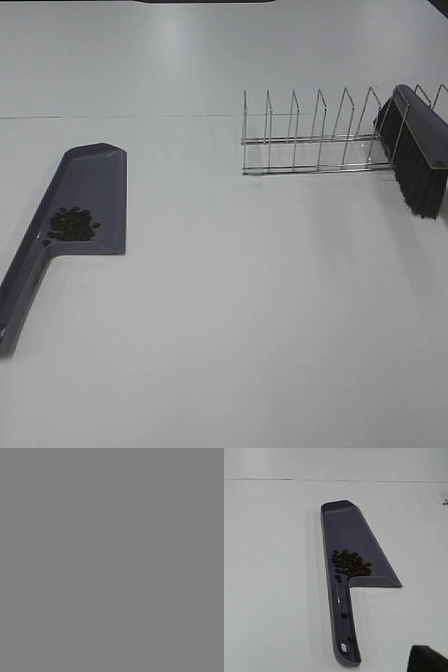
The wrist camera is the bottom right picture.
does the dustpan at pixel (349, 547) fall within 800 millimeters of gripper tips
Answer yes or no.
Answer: Yes.
